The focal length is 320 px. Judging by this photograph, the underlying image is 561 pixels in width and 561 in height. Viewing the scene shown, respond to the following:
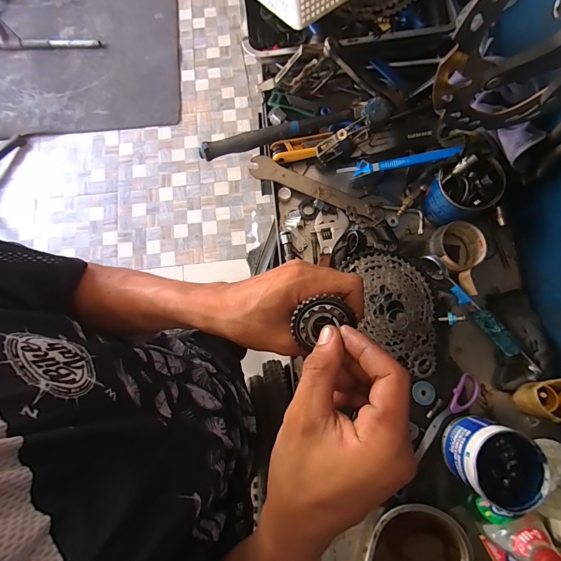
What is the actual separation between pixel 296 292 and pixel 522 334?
1.529 feet

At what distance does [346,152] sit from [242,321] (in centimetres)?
46.5

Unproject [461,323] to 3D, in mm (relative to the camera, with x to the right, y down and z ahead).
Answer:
(317, 76, 549)

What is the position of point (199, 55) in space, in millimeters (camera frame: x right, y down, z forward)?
(-420, -1168, 1688)

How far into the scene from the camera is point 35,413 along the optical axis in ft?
0.660

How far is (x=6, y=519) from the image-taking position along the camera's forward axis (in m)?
0.166

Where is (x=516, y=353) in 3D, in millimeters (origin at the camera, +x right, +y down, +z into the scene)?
(378, 116, 498)

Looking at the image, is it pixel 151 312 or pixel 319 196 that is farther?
pixel 319 196

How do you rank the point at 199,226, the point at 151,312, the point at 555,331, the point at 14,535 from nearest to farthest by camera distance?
the point at 14,535 < the point at 151,312 < the point at 555,331 < the point at 199,226

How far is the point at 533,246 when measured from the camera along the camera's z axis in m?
0.527

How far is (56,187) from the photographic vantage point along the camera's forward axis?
157.4 cm

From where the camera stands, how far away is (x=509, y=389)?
509 millimetres

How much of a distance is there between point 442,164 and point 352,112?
0.188 metres

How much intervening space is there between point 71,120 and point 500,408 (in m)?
2.044

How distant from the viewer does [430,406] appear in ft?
1.698

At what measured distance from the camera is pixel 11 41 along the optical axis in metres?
1.720

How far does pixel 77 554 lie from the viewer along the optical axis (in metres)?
0.177

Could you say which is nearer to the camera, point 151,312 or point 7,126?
point 151,312

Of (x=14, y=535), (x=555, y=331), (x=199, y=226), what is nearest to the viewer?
(x=14, y=535)

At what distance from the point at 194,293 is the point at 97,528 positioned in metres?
0.172

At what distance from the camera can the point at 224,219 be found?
4.971 ft

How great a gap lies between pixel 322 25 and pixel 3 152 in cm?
172.3

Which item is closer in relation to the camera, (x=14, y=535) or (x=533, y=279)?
(x=14, y=535)
